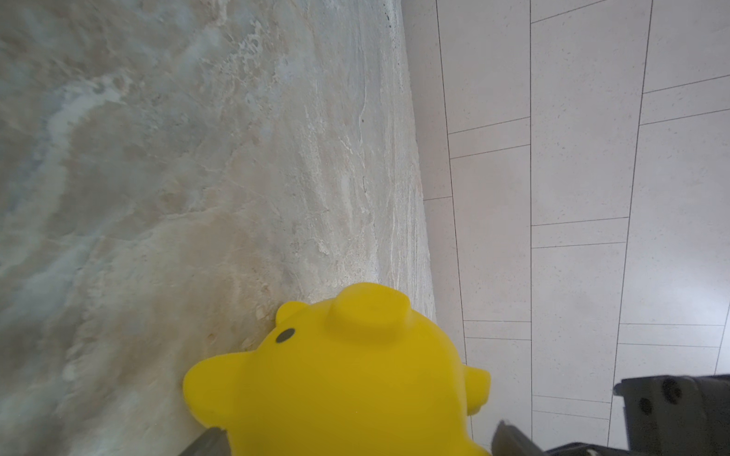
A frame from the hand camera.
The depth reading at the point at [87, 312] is 8.8 cm.
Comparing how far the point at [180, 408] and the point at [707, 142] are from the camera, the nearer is the point at [180, 408].
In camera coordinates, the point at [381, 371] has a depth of 8.5 cm.
